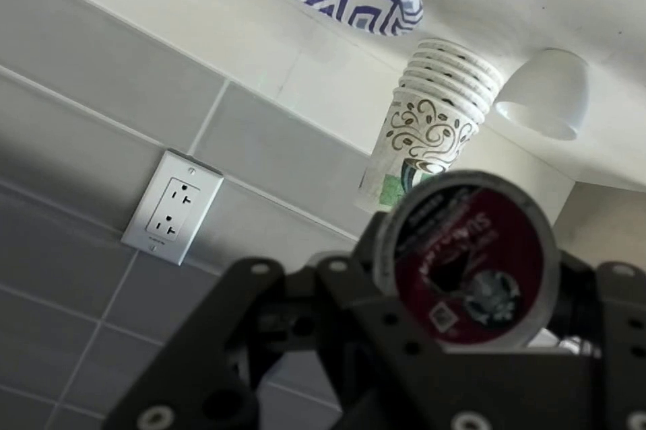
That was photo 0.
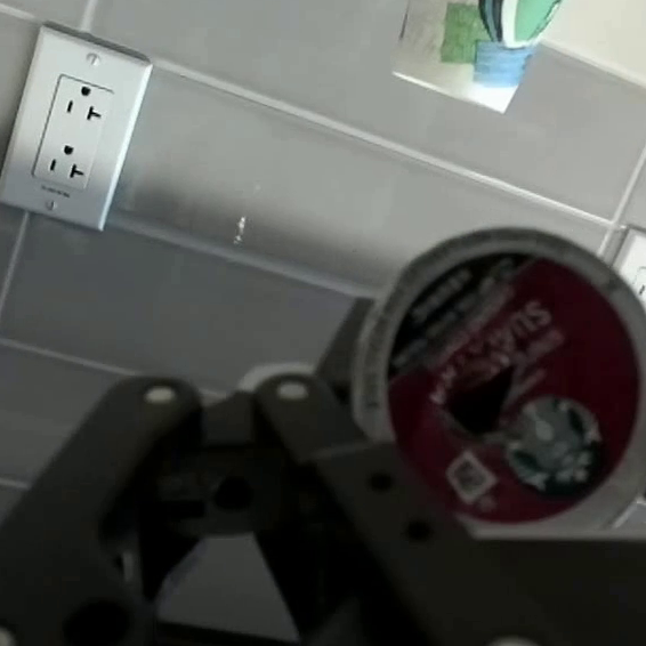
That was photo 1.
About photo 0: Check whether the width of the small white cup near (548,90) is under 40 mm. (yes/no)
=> No
